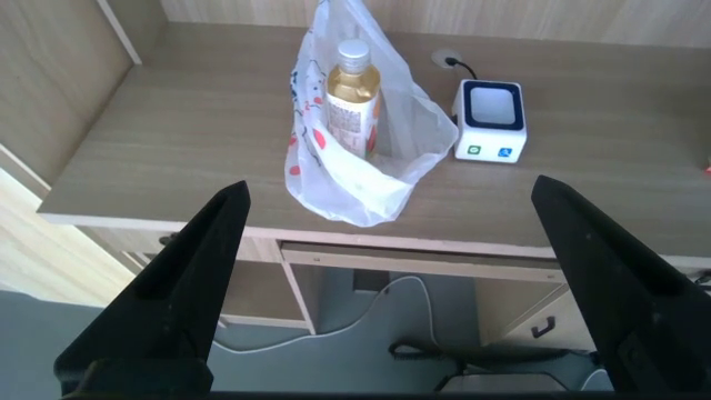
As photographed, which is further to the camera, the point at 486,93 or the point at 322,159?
the point at 486,93

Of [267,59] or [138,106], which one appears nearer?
[138,106]

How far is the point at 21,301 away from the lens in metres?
1.161

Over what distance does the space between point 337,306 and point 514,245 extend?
0.744m

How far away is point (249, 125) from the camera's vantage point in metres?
0.587

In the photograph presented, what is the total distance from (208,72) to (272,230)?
14.04 inches

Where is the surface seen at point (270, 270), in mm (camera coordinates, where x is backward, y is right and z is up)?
(-1073, -227, -177)

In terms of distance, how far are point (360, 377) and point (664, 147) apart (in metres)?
0.844

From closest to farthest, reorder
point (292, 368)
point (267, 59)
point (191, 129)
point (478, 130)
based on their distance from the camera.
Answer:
point (478, 130) < point (191, 129) < point (267, 59) < point (292, 368)

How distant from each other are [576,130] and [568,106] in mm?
57

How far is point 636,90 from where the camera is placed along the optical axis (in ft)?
2.105

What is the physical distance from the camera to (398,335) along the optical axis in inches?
42.43

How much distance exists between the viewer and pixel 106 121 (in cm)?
59.1

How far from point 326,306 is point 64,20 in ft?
2.893

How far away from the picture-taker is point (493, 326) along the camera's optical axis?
974 millimetres

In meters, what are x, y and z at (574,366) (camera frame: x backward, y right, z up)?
(-1.050, 0.638, -0.444)

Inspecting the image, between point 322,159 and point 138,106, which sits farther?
point 138,106

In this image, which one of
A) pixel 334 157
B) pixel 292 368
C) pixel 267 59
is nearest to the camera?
pixel 334 157

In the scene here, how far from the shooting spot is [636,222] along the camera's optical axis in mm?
490

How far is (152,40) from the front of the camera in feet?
2.271

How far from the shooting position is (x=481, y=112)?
0.523 metres

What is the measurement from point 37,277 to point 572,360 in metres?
1.401

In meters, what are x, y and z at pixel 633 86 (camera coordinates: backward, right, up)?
(-0.647, 0.500, 0.216)
